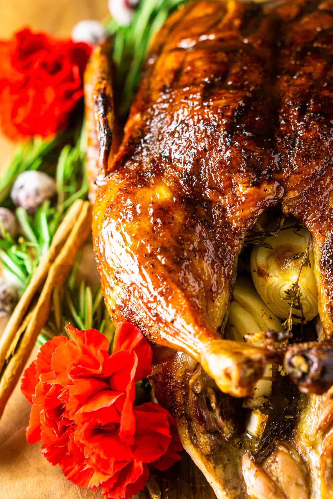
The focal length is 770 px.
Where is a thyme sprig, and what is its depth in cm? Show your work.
Pixel: (296, 291)
Opposite edges: (289, 331), (309, 239)
Apparent size = sqrt((309 - 289)^2 + (331 - 239)^2) = 94 px
Real size: about 5.5 cm
Depth = focal length * real size / apparent size = 770 * 5.5 / 94 = 45.1 cm
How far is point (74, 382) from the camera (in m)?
0.439
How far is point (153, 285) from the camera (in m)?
0.439
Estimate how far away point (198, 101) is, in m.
0.495
